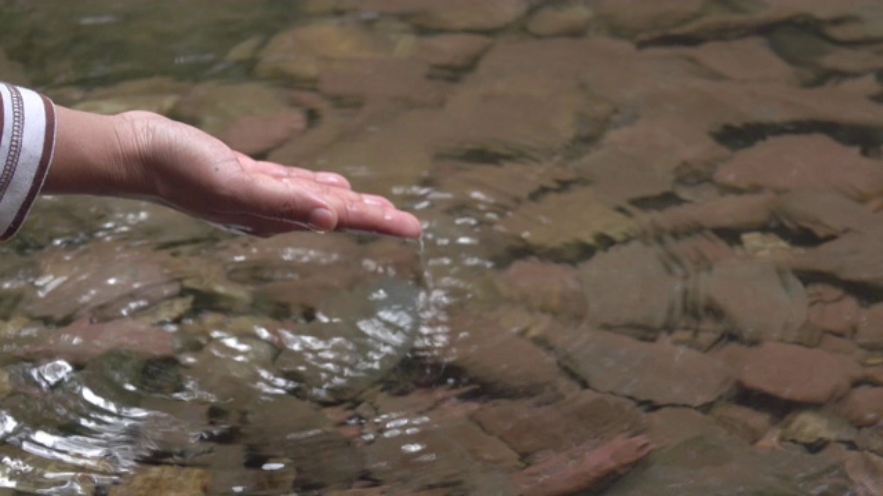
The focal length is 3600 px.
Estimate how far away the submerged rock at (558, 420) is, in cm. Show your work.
Opposite edges: (487, 433), (642, 412)
Real size ~ 8.4 cm
Size in the image = sqrt((642 - 487)**2 + (433 - 412)**2) = 156 px
Distance from the camera = focal length * real size / size in the image = 3600 * 8.4 / 156 = 193.8 cm
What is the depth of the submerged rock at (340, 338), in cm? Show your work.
Opposite edges: (288, 390), (422, 289)
Real size ~ 9.4 cm
Size in the image = sqrt((422 - 288)**2 + (390 - 289)**2) = 168 px
Distance from the camera = focal length * real size / size in the image = 3600 * 9.4 / 168 = 201.4 cm
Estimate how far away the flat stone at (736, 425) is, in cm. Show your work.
Opposite edges: (715, 405), (766, 432)
Real size ~ 3.1 cm
Size in the image = sqrt((766 - 715)**2 + (432 - 405)**2) = 58 px
Distance from the camera = focal length * real size / size in the image = 3600 * 3.1 / 58 = 192.4 cm
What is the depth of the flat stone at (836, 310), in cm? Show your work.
Opposite edges: (808, 310), (860, 310)
Real size ~ 2.9 cm
Size in the image = 860 - 808 = 52 px
Distance from the camera = focal length * real size / size in the image = 3600 * 2.9 / 52 = 200.8 cm
